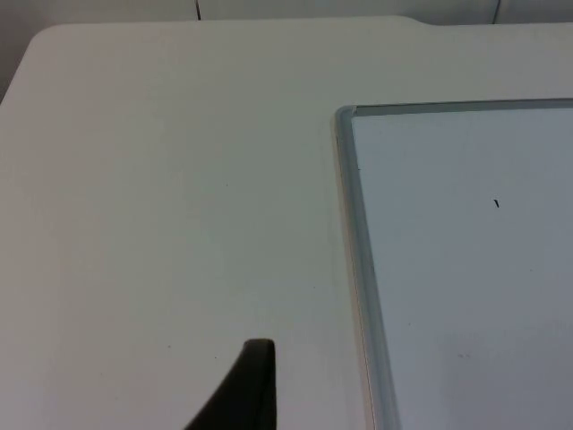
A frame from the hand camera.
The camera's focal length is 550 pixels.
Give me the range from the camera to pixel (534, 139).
Seen from the camera, pixel (534, 139) lies at a depth of 22.3 inches.
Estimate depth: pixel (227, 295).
The camera sees pixel (227, 295) at a depth of 17.5 inches.
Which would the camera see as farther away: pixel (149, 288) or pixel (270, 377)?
Of the pair pixel (149, 288) and pixel (270, 377), the one farther out is pixel (149, 288).
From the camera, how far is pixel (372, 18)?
Pixel (372, 18) sits 28.7 inches from the camera.
